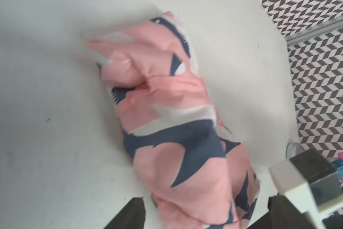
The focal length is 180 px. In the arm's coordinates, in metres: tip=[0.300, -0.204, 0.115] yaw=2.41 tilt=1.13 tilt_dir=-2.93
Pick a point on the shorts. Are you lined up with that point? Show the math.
Shorts: pixel (177, 148)
Spot straight below the gripper: (103, 184)
Gap right in the image ~ 0.024 m
Gap up in the image ~ 0.026 m
Image right, in the arm's axes = (cos(yaw), sin(yaw)) = (cos(2.41), sin(2.41)) = (-0.744, 0.668)
Image up, in the arm's axes = (-sin(yaw), cos(yaw)) = (-0.668, -0.744)
Move = gap right * image right + gap up * image up = 0.024 * (-0.744, 0.668) + 0.026 * (-0.668, -0.744) = (-0.035, -0.003) m
Goal = tip + move = (0.300, -0.204) + (-0.035, -0.003) = (0.265, -0.207) m
Length of the move = sqrt((-0.035)**2 + (-0.003)**2) = 0.035 m
Lined up (within 0.02 m)? 0.035 >= 0.02, so no
